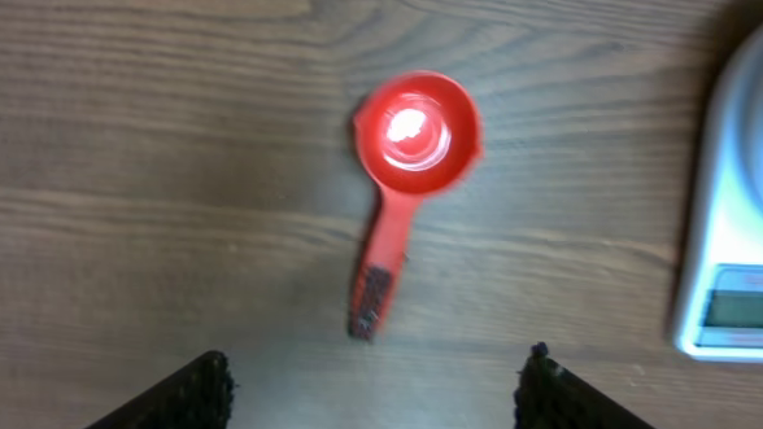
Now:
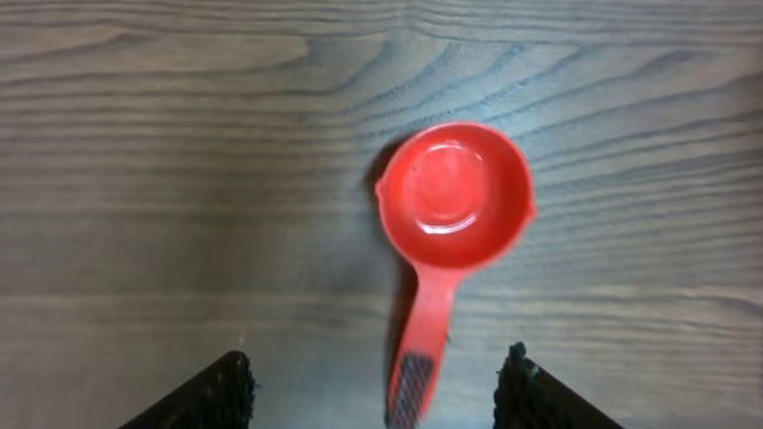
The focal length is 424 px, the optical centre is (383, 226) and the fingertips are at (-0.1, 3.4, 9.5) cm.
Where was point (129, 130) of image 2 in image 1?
[152, 59]
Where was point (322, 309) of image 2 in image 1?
[301, 226]
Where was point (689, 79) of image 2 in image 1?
[618, 66]
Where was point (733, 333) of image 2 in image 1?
[640, 280]
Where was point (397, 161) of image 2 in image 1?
[375, 100]
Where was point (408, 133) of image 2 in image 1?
[386, 82]
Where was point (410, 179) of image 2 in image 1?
[384, 118]
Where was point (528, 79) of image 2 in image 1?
[488, 52]
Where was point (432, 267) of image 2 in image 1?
[396, 192]
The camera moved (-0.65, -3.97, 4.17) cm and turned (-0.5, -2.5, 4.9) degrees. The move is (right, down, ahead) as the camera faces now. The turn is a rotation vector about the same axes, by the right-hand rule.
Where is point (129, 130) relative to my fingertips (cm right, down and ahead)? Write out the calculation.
Same point in image 1: (152, 59)
Lens distortion: small
Without the rotation = (152, 59) rotated by (0.5, 2.5, -4.9) degrees = (162, 78)
Disparity in y = 78 - 130 = -52 px
Pixels from centre = 78 - 226 = -148 px
Depth = (focal length * move down - pixels from centre * move ahead) / disparity = (424 * (-3.97) - (-148) * 4.17) / (-52) = (-1683.28 - (-617.16)) / (-52) = -1066.12 / (-52) = 20.5 cm
Right of the camera ~ -12.5 cm
Down from the camera ~ -4.7 cm
From the fingertips = (right, down, depth) - fingertips = (-12.5, -4.7, 20.5) - (-0.1, 3.4, 9.5) = (-12.4, -8.1, 11.0) cm
Is that point where the fingertips would close? no
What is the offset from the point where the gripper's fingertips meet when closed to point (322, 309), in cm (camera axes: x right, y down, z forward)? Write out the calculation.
Same point in image 1: (301, 226)
Lens distortion: small
Without the rotation = (301, 226) rotated by (0.5, 2.5, -4.9) degrees = (320, 228)
Disparity in y = 228 - 309 = -81 px
Pixels from centre = 228 - 226 = 2 px
Depth = (focal length * move down - pixels from centre * move ahead) / disparity = (424 * (-3.97) - 2 * 4.17) / (-81) = (-1683.28 - 8.34) / (-81) = -1691.62 / (-81) = 20.9 cm
Right of the camera = (x - centre x) * depth / focal length = (322 - 383) * 20.9 / 424 = -3.0 cm
Down from the camera = (y - centre y) * depth / focal length = (309 - 226) * 20.9 / 424 = 4.1 cm
From the fingertips = (right, down, depth) - fingertips = (-3.0, 4.1, 20.9) - (-0.1, 3.4, 9.5) = (-2.9, 0.7, 11.4) cm
Is that point where the fingertips would close? no
